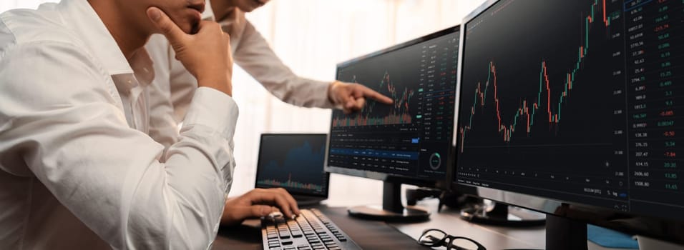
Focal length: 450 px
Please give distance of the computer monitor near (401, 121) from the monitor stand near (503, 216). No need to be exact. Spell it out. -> Fourteen inches
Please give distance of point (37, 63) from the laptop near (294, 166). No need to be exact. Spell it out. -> Thirty-seven inches
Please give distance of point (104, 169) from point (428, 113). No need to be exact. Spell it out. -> Twenty-seven inches
